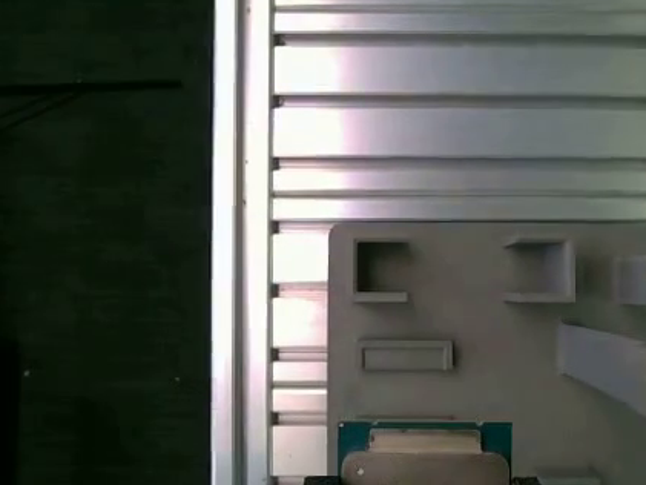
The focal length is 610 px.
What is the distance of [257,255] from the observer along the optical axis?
1.273 feet

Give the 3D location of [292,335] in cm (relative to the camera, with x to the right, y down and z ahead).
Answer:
(-1.8, 5.8, 38.4)

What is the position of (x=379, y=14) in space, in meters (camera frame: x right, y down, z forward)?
(0.037, -0.145, 0.389)

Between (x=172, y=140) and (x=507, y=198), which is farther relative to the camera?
(x=172, y=140)

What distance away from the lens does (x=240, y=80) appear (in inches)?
15.58

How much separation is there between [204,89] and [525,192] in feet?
3.26

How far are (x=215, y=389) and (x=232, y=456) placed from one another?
4.3cm

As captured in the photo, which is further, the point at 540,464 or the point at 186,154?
the point at 186,154

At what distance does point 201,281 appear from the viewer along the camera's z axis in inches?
48.60

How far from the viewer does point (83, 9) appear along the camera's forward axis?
4.253ft

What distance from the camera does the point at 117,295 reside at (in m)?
1.25

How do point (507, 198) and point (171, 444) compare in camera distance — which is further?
point (171, 444)

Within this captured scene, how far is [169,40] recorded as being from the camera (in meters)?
1.27

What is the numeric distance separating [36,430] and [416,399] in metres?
1.11

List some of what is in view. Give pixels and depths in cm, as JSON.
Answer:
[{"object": "grey fixture", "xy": [497, 349], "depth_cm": 36.3}, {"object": "slatted table", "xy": [513, 40], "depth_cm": 38.0}]

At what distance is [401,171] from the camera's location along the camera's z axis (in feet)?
1.26

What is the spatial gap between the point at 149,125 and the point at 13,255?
37.6 centimetres

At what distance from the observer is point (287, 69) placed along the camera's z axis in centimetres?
39.3
